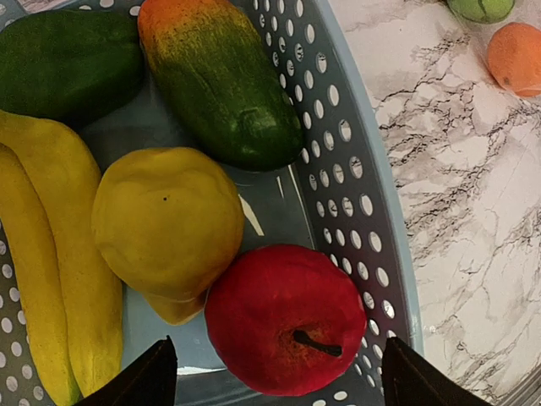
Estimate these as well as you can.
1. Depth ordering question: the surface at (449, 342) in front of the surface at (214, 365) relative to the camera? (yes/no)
No
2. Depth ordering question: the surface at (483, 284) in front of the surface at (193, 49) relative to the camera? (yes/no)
No
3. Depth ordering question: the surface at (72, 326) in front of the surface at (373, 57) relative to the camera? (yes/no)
Yes
